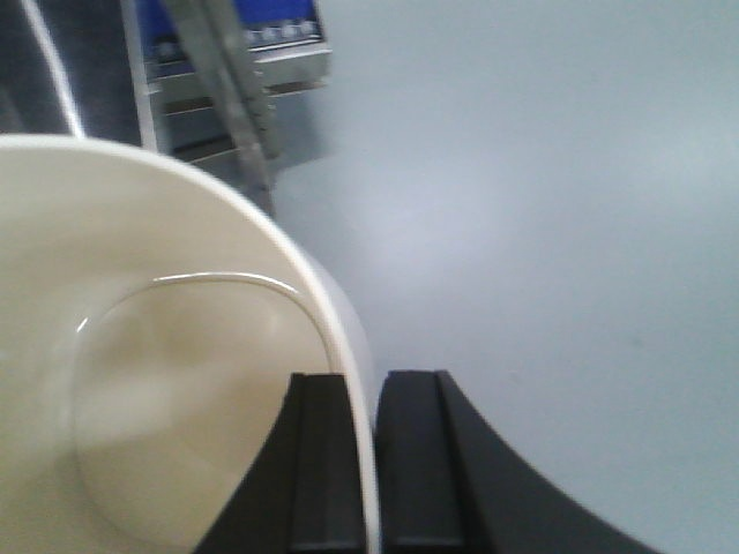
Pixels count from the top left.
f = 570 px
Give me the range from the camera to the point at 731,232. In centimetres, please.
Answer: 115.4
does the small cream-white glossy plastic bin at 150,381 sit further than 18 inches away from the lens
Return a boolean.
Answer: False
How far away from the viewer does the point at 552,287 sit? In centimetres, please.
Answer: 117.6
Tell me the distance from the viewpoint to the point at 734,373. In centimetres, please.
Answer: 94.3
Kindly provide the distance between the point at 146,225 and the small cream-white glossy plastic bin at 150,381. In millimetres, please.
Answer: 64
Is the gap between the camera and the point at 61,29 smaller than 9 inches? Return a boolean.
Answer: False
